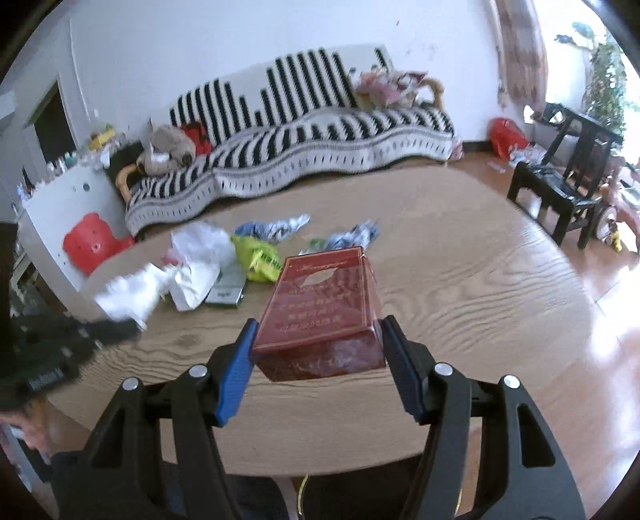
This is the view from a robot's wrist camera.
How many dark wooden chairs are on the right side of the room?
One

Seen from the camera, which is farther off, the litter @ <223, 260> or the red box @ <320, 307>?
The litter.

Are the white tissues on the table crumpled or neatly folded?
Crumpled

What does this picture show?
A black gripper with blue pads is at a red box over a wooden table strewn with crumpled tissues and wrappers, with a striped-covered sofa and a dark chair in the room behind.

